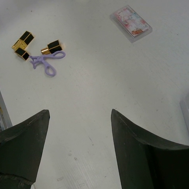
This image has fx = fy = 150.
**Before grasping the flat packet near (131, 23), should you move the gripper right? Yes or no?**
yes

**How far to go forward till I'm level with the flat packet near (131, 23)? (in centimetres)**
The flat packet near (131, 23): 33.9 centimeters.

